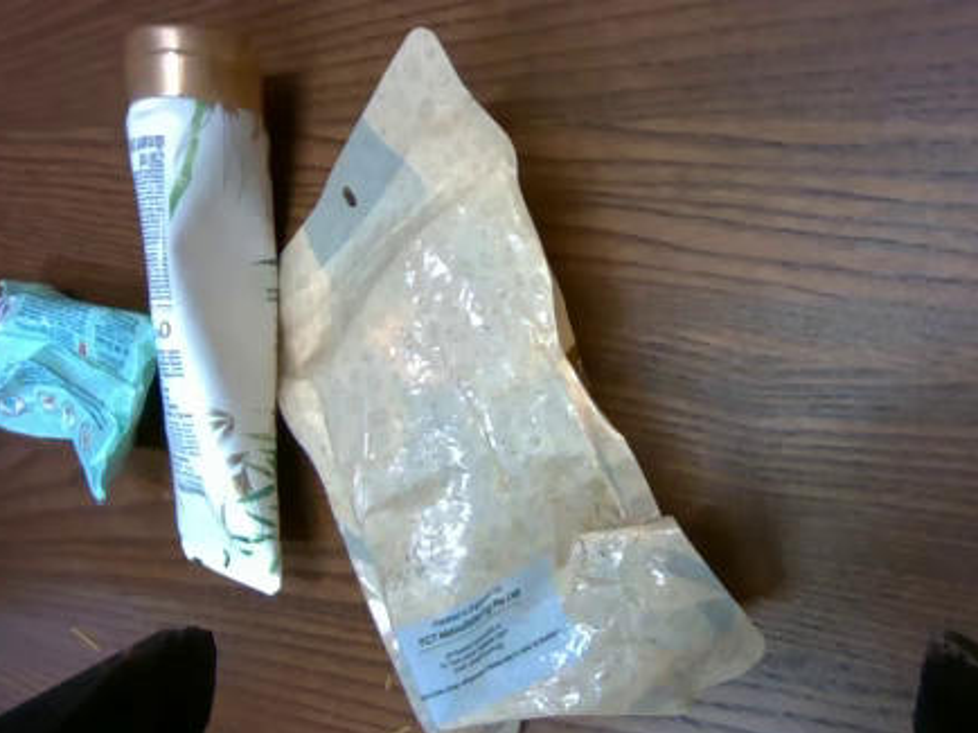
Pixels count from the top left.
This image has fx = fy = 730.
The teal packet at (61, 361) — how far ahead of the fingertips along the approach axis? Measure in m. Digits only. 0.233
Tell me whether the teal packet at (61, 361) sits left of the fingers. Yes.
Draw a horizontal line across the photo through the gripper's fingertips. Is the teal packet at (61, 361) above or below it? Above.
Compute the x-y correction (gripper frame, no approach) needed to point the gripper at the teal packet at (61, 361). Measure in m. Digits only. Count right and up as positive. (-0.227, -0.049)
